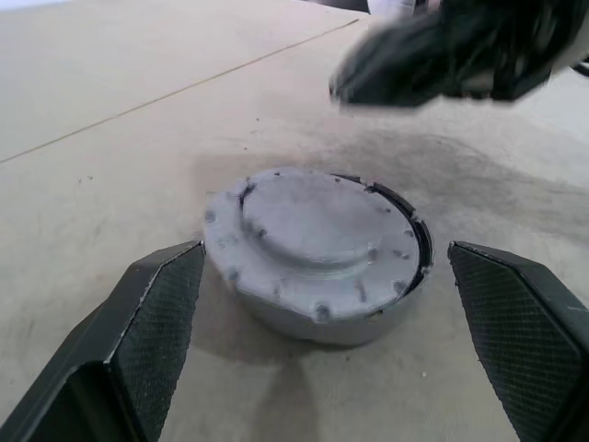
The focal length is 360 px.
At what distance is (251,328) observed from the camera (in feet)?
0.512

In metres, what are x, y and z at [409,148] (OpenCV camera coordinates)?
(0.092, -0.060, 0.288)

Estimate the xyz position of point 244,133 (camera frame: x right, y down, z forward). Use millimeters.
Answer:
(-39, -71, 286)

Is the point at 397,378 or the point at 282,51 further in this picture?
the point at 282,51

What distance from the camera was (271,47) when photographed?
0.442 metres

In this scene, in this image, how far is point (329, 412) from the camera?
0.135 m

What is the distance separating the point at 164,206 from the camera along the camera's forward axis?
0.217 m

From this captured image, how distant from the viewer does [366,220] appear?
0.504ft

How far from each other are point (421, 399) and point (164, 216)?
161mm

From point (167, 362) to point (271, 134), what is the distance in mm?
235

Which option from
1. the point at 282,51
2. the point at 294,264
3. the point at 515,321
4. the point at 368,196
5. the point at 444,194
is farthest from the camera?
the point at 282,51

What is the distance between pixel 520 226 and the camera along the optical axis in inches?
8.91

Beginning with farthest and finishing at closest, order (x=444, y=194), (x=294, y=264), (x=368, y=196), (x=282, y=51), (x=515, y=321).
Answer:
(x=282, y=51)
(x=444, y=194)
(x=368, y=196)
(x=294, y=264)
(x=515, y=321)

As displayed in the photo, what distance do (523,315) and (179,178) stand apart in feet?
0.701

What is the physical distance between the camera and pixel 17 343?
147mm

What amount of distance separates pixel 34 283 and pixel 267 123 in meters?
0.199

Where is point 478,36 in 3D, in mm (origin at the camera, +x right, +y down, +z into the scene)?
(70, -72, 136)

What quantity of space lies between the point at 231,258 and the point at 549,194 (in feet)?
0.790

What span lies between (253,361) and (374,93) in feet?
0.377

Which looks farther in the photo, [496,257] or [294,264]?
[294,264]

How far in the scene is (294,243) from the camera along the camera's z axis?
0.135m

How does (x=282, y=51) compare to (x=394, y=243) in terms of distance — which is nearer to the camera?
(x=394, y=243)

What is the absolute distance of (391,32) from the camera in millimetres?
132
